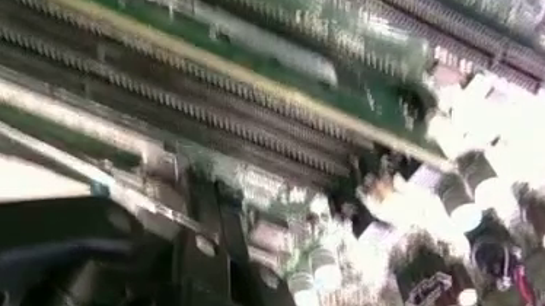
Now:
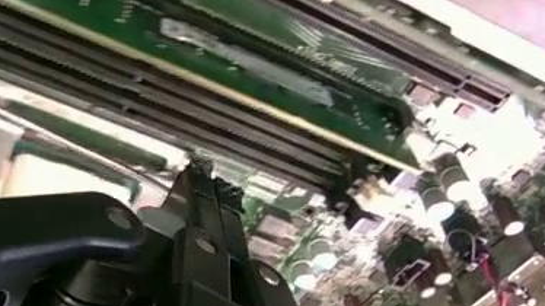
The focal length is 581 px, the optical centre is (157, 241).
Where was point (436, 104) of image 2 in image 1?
[462, 86]
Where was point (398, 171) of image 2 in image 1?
[418, 164]
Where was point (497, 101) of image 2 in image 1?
[538, 81]
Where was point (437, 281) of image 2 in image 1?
[460, 301]
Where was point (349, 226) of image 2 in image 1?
[356, 234]
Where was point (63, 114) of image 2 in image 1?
[16, 98]
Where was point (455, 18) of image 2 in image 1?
out of view
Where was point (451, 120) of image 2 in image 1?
[479, 107]
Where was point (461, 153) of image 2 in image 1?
[490, 148]
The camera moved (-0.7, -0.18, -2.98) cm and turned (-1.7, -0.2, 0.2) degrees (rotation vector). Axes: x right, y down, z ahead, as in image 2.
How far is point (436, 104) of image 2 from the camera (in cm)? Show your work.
In image 1: (462, 86)
Lens distortion: small
Corrected for the turn = (462, 86) rotated by (1.7, 0.2, -0.2) degrees = (467, 66)
Disparity in y = 66 - 104 = -38 px
Pixels from centre = 66 - 241 = -175 px
Depth = (focal length × move down - pixels from centre × move ahead) / disparity = (581 × (-0.18) - (-175) × (-2.98)) / (-38) = (-104.58 - 521.5) / (-38) = -626.08 / (-38) = 16.5 cm
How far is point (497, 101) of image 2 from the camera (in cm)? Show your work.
In image 1: (538, 81)
Lens distortion: too large to triangulate
Estimated depth ≈ 15.6 cm
